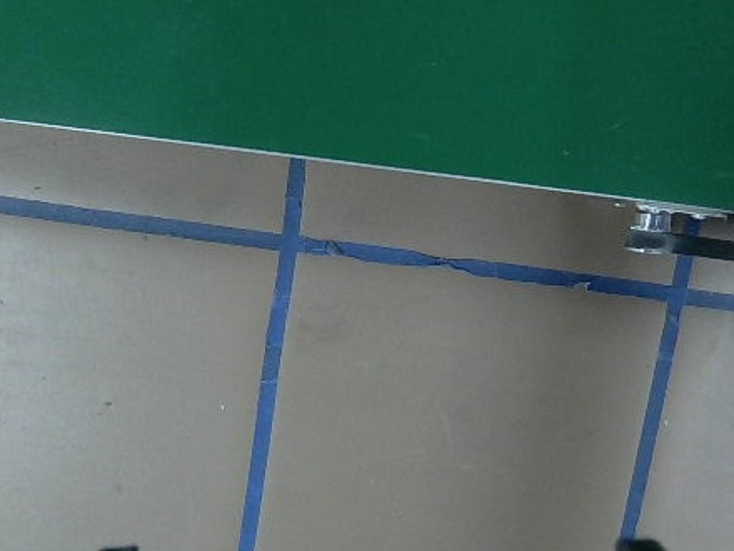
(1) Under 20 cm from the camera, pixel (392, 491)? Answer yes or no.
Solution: No.
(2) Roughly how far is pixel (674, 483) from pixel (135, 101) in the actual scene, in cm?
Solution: 39.8 cm.
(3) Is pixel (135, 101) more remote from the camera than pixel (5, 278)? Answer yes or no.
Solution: No.
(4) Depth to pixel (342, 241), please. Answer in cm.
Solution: 45.9 cm.
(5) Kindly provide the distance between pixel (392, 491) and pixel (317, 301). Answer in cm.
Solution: 12.9 cm.
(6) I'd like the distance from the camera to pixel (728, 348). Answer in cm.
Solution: 49.4 cm.
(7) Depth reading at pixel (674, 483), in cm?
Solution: 50.4 cm.
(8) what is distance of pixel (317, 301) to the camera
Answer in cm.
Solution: 46.3 cm.
